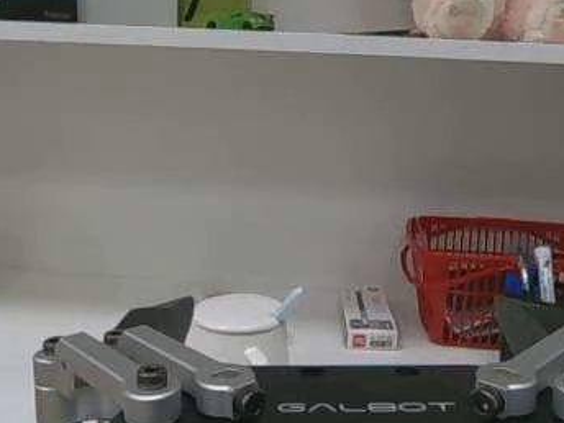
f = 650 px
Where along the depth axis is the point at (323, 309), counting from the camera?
Roughly 84.4 cm.

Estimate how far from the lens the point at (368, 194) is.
Roughly 87.6 cm.

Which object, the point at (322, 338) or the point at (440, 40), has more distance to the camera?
The point at (322, 338).

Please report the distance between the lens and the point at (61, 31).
Roughly 47.0 cm.

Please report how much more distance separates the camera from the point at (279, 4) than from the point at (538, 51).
Roughly 22.8 cm.

